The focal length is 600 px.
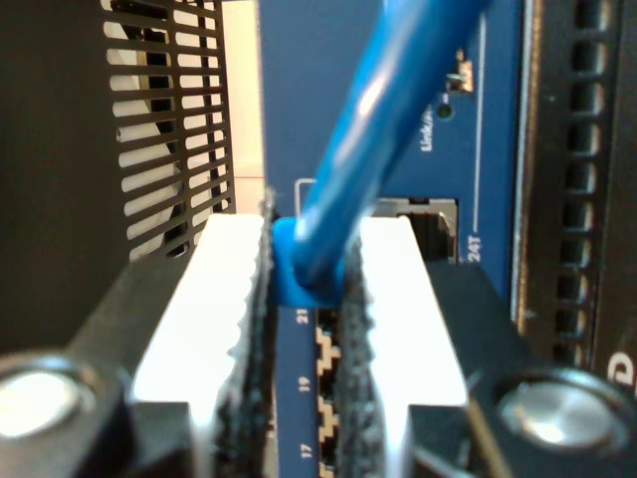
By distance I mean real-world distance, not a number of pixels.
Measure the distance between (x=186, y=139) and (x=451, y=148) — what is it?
0.360m

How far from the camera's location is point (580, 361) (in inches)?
3.88

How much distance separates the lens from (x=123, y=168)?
1.174ft

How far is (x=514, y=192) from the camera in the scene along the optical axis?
0.104 m

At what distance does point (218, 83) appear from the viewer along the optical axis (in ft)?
1.630

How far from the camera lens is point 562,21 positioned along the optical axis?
88mm

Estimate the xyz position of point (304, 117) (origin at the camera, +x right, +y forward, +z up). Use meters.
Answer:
(-0.004, 0.109, 0.022)

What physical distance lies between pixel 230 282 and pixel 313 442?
0.176 feet

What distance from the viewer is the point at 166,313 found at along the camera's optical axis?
7.8 centimetres

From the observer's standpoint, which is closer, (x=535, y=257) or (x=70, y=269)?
(x=535, y=257)

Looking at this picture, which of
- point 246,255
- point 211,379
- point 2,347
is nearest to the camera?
point 211,379

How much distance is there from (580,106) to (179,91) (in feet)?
1.205

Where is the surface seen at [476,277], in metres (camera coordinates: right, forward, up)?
(0.022, 0.089, -0.006)

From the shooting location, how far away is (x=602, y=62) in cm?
8.8

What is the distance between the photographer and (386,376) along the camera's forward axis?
6.7 cm

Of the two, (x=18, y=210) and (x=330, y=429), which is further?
(x=18, y=210)
